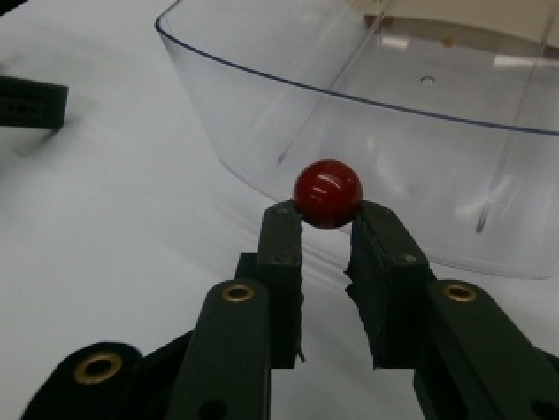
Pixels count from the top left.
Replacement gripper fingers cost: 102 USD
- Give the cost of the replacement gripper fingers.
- 102 USD
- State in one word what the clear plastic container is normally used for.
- storage
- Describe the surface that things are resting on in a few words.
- a plain white surface
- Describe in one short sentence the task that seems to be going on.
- A gripper is holding a small red ball near a clear plastic container.
- Please verify whether the lens is less than 3 in from pixel column 517, row 293.
- Nope.
- The red ball at column 328, row 194 vs pixel column 524, row 284: is the first one farther from the camera?
- Nope.
